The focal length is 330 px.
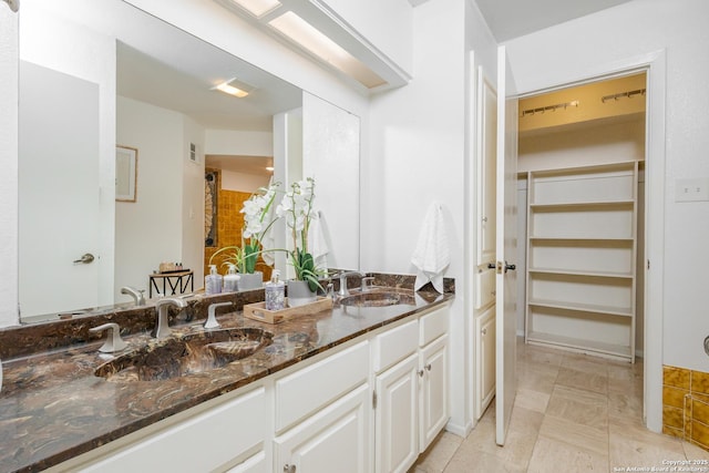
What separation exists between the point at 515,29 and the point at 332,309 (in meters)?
2.28

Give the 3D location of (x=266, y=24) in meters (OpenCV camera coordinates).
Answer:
(-0.40, -0.96, 1.48)

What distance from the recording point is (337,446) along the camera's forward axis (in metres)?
1.06

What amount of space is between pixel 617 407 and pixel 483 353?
1.01 meters

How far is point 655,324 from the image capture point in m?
1.86

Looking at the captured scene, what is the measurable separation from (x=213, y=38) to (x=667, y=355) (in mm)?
2817

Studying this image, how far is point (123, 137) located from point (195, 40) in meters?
0.49

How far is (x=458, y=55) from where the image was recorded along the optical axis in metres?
1.87

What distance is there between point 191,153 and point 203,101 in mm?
230

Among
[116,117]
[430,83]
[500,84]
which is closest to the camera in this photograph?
[116,117]

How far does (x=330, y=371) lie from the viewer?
104 centimetres

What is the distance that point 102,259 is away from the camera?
1.07m

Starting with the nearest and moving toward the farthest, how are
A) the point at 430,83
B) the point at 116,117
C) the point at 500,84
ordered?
the point at 116,117 < the point at 500,84 < the point at 430,83

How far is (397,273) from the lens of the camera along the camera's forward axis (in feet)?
7.06

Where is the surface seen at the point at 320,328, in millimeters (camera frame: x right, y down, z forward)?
(-124, 338, 1198)

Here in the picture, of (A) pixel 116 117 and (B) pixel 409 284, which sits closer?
(A) pixel 116 117

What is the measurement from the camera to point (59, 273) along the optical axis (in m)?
0.98

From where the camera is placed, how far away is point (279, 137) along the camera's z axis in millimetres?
1704

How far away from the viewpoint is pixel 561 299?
131 inches

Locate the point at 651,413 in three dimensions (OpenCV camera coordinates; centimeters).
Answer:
(173, 103, 189)

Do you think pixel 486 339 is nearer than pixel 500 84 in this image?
No

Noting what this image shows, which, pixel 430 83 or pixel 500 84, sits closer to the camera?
pixel 500 84

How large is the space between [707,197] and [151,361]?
2.67 m
